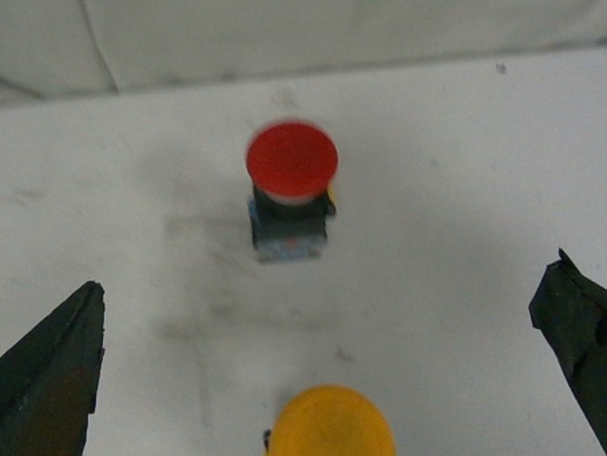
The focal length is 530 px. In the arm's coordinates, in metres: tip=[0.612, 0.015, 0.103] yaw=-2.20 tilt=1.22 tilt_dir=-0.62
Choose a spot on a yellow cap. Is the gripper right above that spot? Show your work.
Yellow cap: pixel (330, 432)
Spot straight below the gripper: (292, 411)
Gap right in the image: about 0.011 m
Gap up in the image: about -0.005 m
Image right, in the arm's axes = (cos(yaw), sin(yaw)) = (cos(-2.20), sin(-2.20)) = (-0.589, -0.808)
Image up, in the arm's axes = (-sin(yaw), cos(yaw)) = (0.808, -0.589)
Move = gap right * image right + gap up * image up = 0.011 * (-0.589, -0.808) + (-0.005) * (0.808, -0.589) = (-0.011, -0.006) m
Target = tip + move = (0.612, 0.015) + (-0.011, -0.006) = (0.601, 0.009) m
Distance to move = sqrt((-0.011)^2 + (-0.006)^2) = 0.013 m
Lined up (within 0.02 m)? 0.013 < 0.02, so yes
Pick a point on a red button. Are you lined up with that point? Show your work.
Red button: pixel (292, 158)
Spot straight below the gripper: (292, 411)
Gap right in the image: about 0.003 m
Gap up in the image: about 0.096 m
Image right, in the arm's axes = (cos(yaw), sin(yaw)) = (cos(-2.20), sin(-2.20)) = (-0.589, -0.808)
Image up, in the arm's axes = (-sin(yaw), cos(yaw)) = (0.808, -0.589)
Move = gap right * image right + gap up * image up = 0.003 * (-0.589, -0.808) + 0.096 * (0.808, -0.589) = (0.076, -0.059) m
Target = tip + move = (0.612, 0.015) + (0.076, -0.059) = (0.688, -0.044) m
Distance to move = sqrt(0.076^2 + (-0.059)^2) = 0.096 m
Lined up (within 0.02 m)? 0.096 >= 0.02, so no
